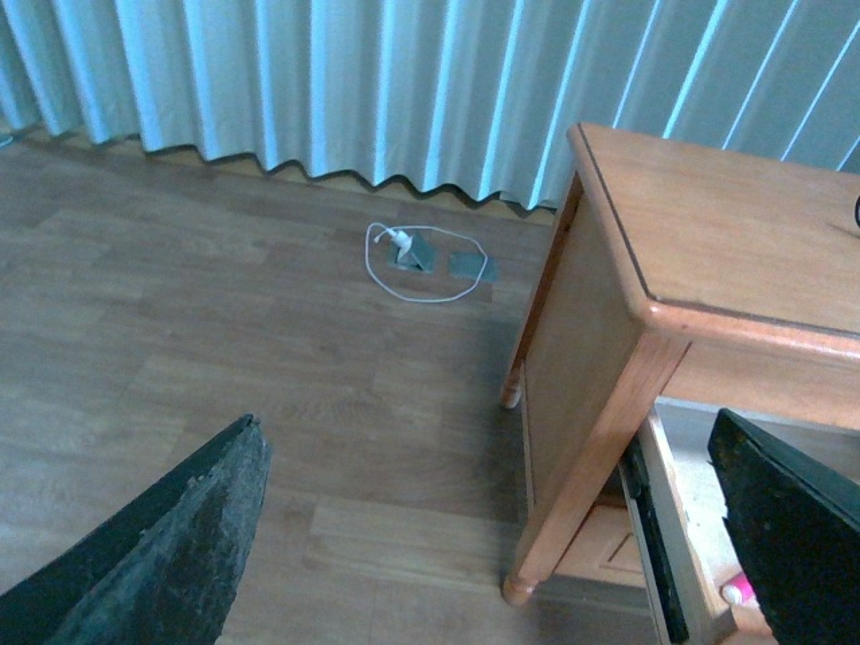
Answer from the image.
the drawer located at (691, 551) left-right relation to gripper: Right
remaining fingertip advance to the drawer located at (691, 551): 16 cm
